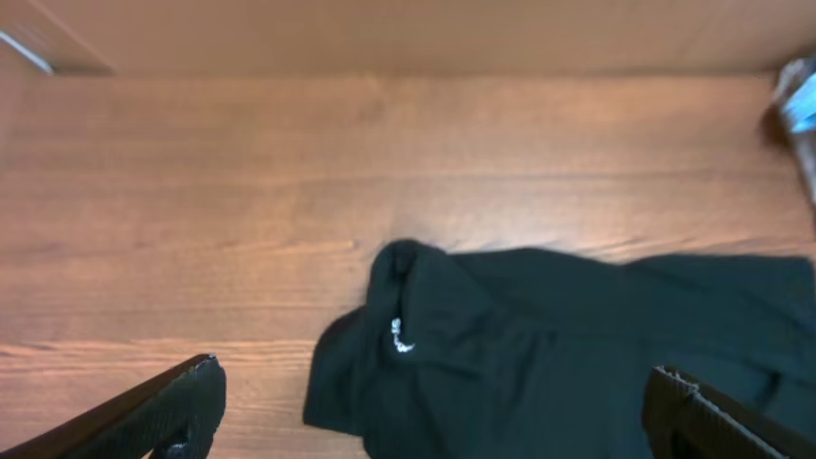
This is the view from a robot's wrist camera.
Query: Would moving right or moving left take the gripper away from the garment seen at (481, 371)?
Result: left
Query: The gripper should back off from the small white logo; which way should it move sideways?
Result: right
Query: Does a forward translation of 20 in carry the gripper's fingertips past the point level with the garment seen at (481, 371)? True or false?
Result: True.
